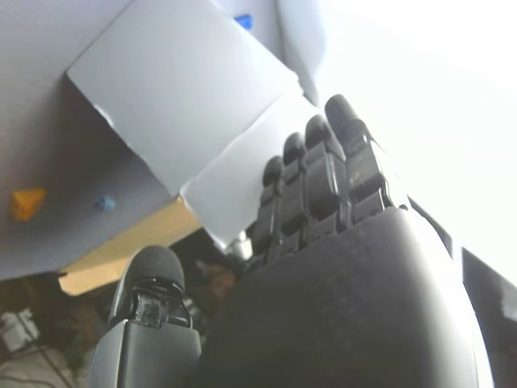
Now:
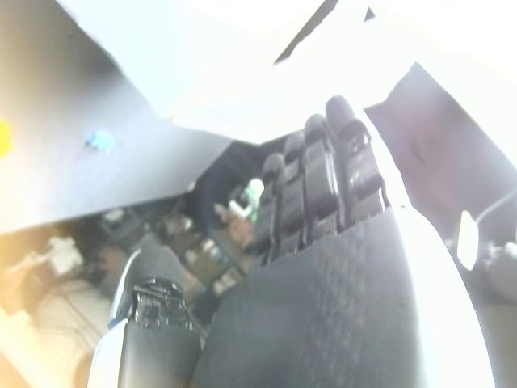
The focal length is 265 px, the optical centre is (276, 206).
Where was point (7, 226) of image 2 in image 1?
[15, 273]
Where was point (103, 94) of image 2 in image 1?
[117, 169]
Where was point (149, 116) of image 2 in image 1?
[147, 184]
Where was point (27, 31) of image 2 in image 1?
[77, 132]
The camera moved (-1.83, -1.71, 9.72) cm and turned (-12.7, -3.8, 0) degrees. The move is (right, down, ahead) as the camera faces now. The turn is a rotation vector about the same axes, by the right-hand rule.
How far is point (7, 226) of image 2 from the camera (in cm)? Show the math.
Same point in image 1: (15, 273)
Lens distortion: too large to triangulate
Estimated depth ≈ 35.5 cm
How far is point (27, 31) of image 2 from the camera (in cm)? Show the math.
Same point in image 1: (77, 132)
Lens distortion: too large to triangulate
Estimated depth ≈ 19.9 cm
